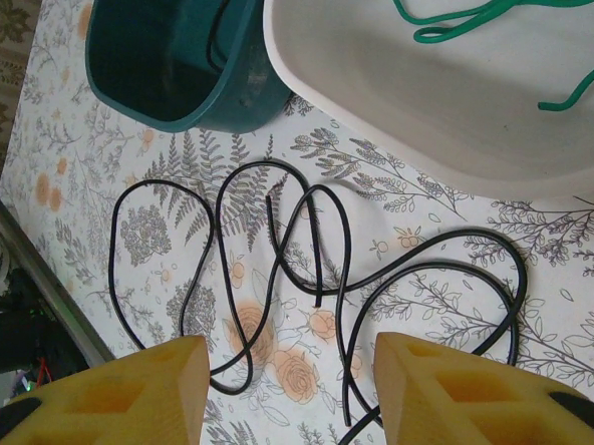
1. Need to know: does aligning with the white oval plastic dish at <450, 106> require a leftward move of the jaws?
No.
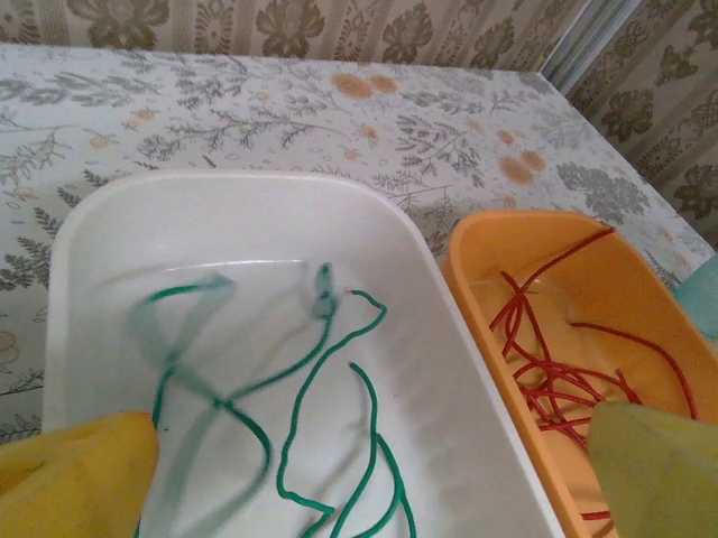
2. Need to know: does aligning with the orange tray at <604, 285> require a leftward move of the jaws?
No.
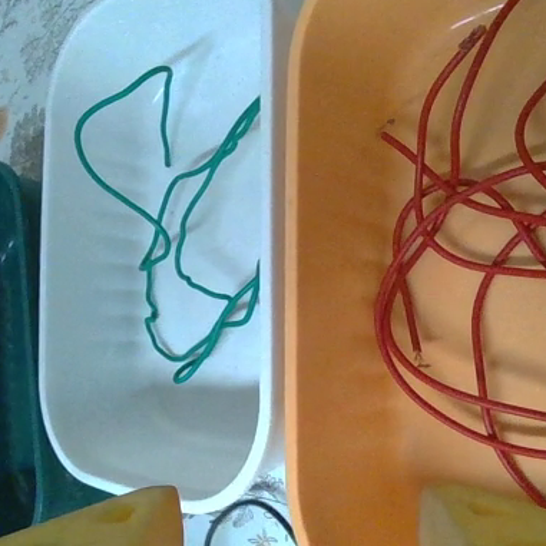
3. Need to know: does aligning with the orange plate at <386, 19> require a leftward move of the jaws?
No.
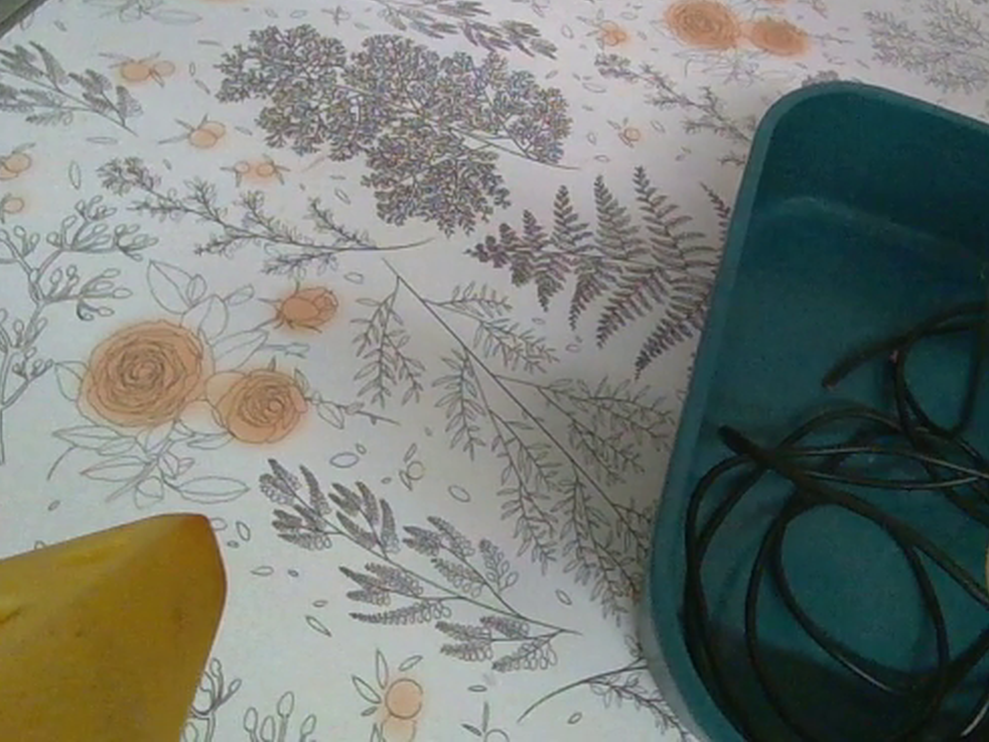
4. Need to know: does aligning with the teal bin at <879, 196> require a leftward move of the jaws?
No.
